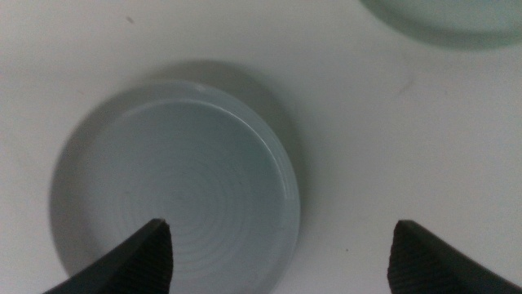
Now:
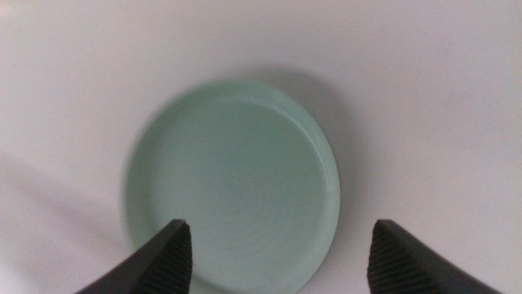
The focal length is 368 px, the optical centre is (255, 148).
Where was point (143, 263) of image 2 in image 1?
on the gripper
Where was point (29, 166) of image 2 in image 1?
out of view
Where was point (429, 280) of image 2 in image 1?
on the gripper
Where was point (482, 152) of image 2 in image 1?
out of view
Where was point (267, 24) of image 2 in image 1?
out of view
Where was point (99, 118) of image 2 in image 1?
out of view
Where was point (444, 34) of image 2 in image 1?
out of view
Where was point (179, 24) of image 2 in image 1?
out of view
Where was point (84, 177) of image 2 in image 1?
out of view
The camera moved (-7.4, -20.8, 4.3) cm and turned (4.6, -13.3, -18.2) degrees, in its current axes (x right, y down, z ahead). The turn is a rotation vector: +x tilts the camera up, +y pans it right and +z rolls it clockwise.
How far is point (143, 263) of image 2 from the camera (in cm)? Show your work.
Same point in image 1: it moves with the camera, so can't triangulate
Estimated depth ≈ 8.7 cm
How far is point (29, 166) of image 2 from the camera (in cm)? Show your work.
Same point in image 1: out of view, so can't triangulate
Estimated depth ≈ 39.3 cm
